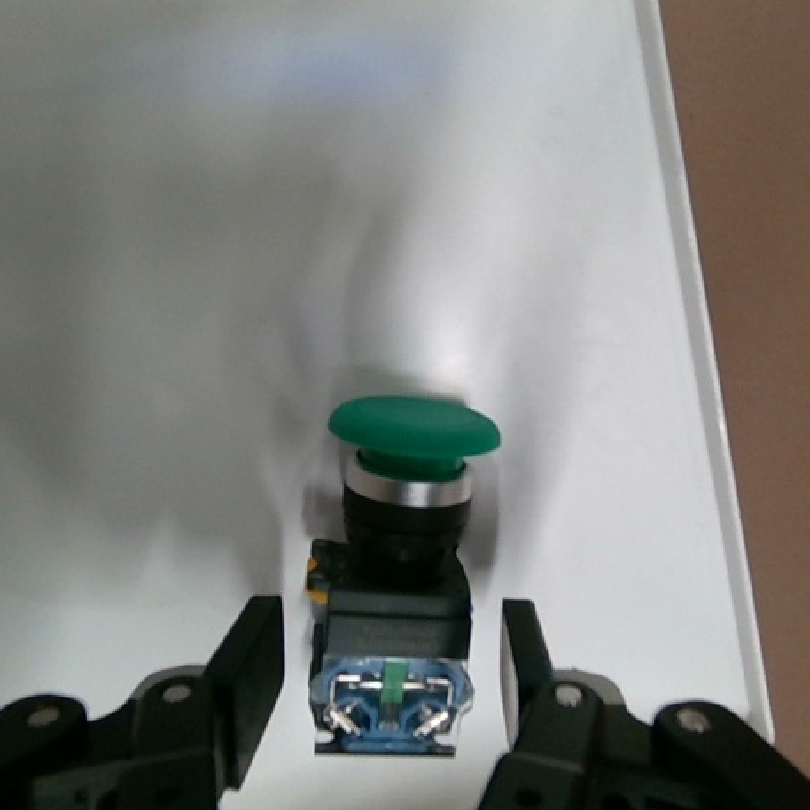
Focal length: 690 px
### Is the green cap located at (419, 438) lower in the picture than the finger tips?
No.

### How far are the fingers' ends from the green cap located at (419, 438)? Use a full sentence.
The green cap located at (419, 438) sits 0.049 m from the gripper's fingertips.

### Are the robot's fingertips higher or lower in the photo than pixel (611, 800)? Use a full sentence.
In the photo, the robot's fingertips appear higher than pixel (611, 800).

